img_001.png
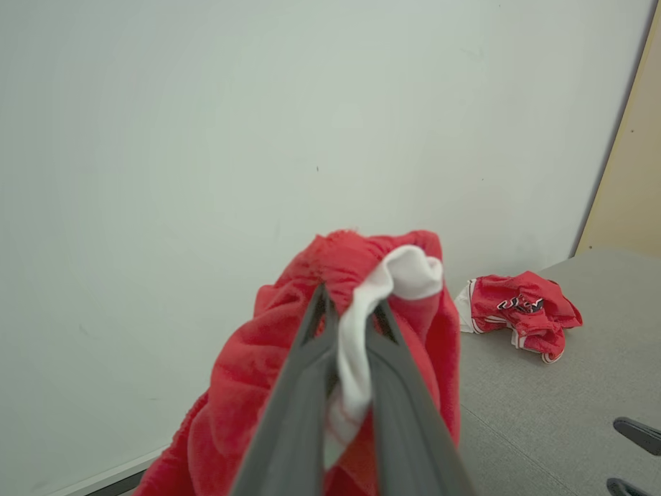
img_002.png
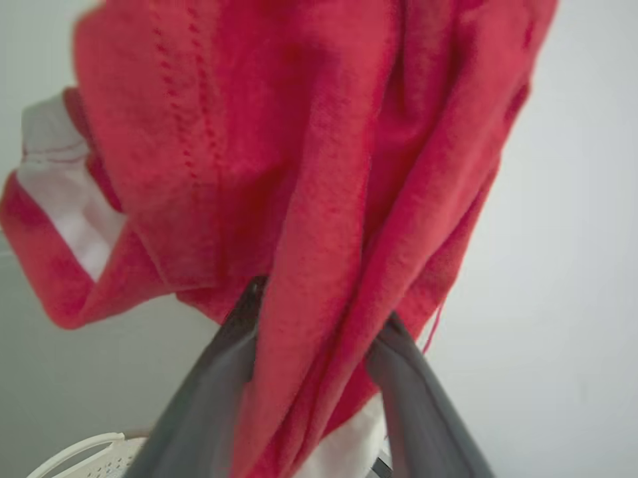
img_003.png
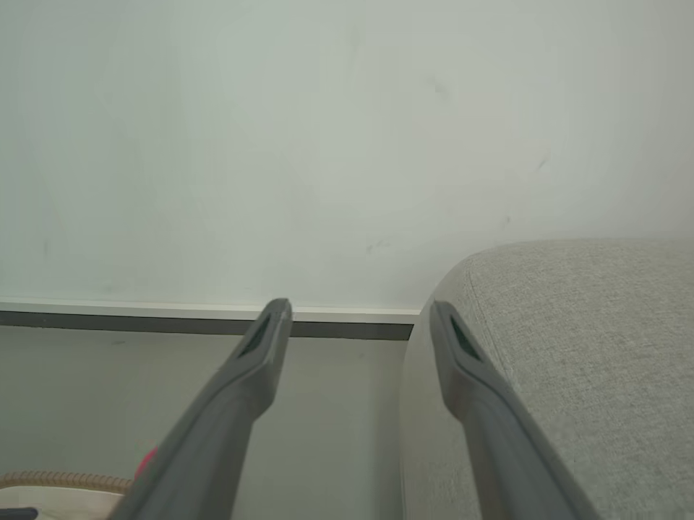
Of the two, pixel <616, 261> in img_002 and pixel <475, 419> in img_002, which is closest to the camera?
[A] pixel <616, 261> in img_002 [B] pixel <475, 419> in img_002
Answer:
A
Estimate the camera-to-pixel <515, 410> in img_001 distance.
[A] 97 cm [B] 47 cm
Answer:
B
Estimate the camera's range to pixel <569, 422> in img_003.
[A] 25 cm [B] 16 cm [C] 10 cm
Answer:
B
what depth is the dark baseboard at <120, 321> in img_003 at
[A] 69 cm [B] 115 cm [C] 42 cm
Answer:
A
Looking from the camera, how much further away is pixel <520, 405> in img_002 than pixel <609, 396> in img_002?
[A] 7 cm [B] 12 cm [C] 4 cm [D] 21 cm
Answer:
A
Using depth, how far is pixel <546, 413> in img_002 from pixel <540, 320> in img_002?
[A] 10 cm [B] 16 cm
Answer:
B
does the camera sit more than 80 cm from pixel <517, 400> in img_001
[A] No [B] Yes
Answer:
A
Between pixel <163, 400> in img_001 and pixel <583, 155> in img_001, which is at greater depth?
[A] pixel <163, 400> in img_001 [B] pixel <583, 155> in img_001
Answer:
B
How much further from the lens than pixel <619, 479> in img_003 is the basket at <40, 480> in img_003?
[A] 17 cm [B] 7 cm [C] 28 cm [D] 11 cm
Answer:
A
